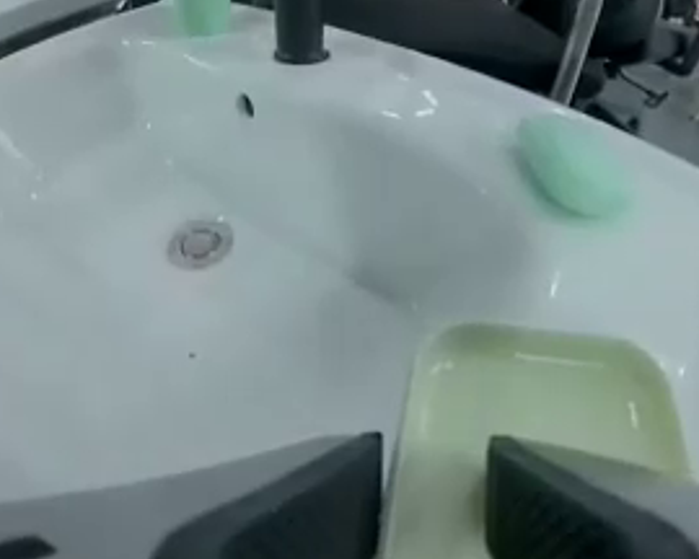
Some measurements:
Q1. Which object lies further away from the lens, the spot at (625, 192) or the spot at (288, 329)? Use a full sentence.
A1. Given the spot at (625, 192) and the spot at (288, 329), the farther one from the lens is the spot at (288, 329).

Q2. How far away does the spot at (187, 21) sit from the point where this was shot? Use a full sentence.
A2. Judging by eye, the spot at (187, 21) is 35.2 cm from the camera.

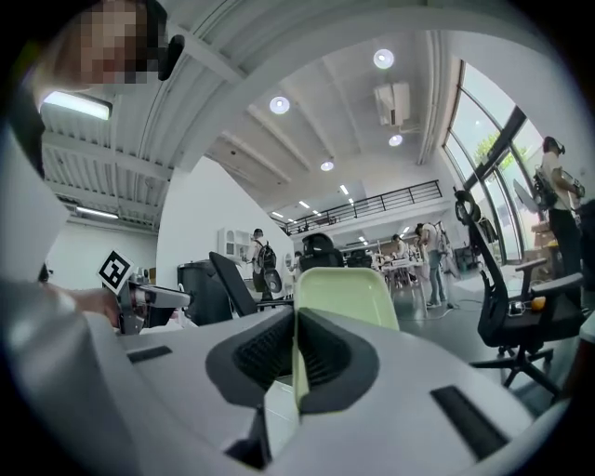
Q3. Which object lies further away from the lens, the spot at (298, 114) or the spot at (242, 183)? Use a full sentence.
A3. Given the spot at (298, 114) and the spot at (242, 183), the farther one from the lens is the spot at (242, 183).

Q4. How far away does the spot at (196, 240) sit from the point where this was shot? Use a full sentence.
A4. Judging by eye, the spot at (196, 240) is 185.1 cm from the camera.

